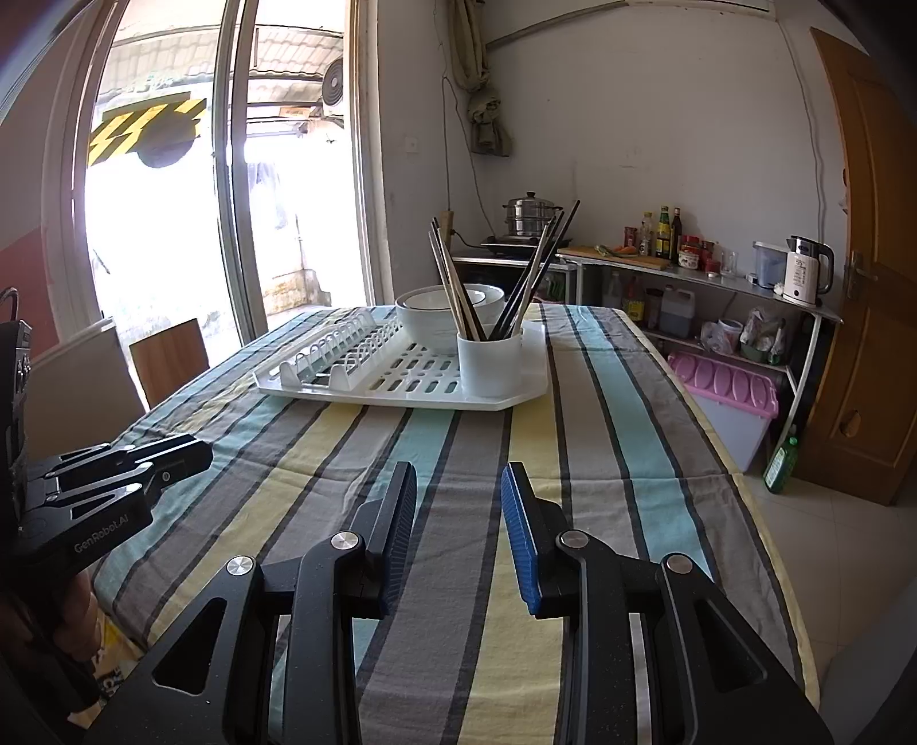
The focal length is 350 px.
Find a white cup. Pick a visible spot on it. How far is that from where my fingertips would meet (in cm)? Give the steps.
Where the fingertips would meet: at (458, 482), depth ≈ 12.9 cm
White cup: at (488, 365), depth ≈ 35.4 cm
Forward = object depth - fingertip depth = 35.4 - 12.9 = 22.5 cm
Right of the fingertips ≈ 3.2 cm
Down from the fingertips ≈ -5.5 cm
Total distance = sqrt(forward^2 + right^2 + down^2) = sqrt(22.5^2 + 3.2^2 + (-5.5)^2) = 23.4 cm
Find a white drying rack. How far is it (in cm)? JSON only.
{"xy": [408, 371], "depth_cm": 45.4}
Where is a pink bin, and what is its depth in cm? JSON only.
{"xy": [737, 399], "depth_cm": 100.2}
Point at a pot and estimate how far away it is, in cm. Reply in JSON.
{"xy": [530, 213], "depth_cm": 147.4}
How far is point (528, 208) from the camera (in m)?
1.468
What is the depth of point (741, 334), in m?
1.162
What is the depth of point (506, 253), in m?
1.511
